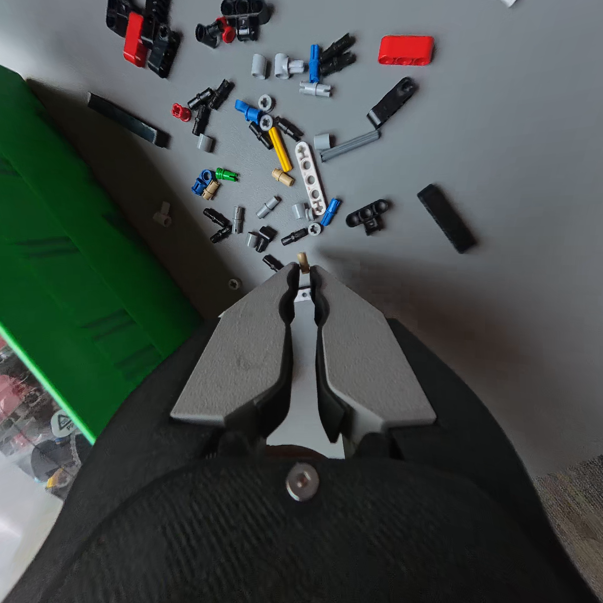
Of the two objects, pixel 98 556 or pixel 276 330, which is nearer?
pixel 98 556

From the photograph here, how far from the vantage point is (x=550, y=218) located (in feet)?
0.426

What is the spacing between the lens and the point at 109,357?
0.421 ft

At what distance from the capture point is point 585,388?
0.491 feet

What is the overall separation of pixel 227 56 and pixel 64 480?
0.808 ft

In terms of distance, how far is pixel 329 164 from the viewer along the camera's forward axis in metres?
0.148

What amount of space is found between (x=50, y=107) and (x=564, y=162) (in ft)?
0.999

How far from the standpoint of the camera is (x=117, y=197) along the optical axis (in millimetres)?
190

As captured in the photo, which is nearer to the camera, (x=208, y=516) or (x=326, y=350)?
(x=208, y=516)

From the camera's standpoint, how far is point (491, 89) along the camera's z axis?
0.120 metres

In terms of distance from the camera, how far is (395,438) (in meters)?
0.062

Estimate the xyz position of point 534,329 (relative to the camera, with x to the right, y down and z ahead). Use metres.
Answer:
(0.128, 0.015, 0.147)

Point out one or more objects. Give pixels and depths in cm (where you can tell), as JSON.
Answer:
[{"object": "green bin", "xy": [52, 232], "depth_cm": 13.8}, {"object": "yellow axle", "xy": [280, 148], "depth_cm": 14.7}, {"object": "red beam", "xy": [405, 49], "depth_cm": 11.8}, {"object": "small tan pin", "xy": [303, 262]}, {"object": "white thin beam", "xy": [310, 177], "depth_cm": 15.2}, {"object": "grey table", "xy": [507, 145], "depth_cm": 12.5}]

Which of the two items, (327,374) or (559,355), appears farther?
(559,355)

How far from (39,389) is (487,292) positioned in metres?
0.257

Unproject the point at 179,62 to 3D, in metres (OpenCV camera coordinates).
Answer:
(-0.069, -0.136, 0.151)

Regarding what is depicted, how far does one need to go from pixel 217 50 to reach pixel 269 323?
15.6cm

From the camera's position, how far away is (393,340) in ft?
0.285
